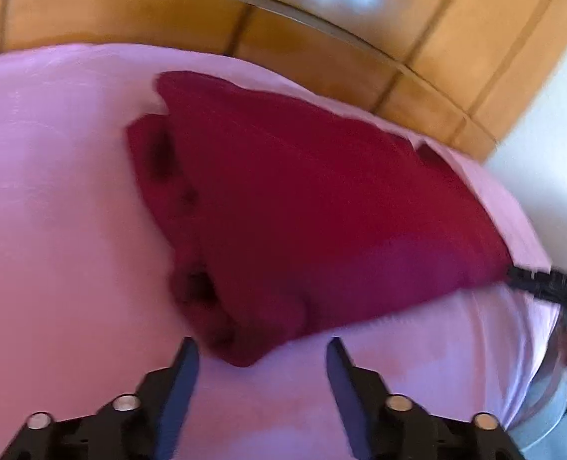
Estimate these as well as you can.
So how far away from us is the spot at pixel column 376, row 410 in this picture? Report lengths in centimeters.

Approximately 7.0 cm.

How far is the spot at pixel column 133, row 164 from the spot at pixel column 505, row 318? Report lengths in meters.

Around 0.405 m.

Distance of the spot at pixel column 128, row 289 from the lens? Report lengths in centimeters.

That's 13.8 cm.

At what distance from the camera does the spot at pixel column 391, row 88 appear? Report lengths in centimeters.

I'd estimate 64.0 cm.

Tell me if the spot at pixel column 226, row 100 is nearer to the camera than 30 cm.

Yes.

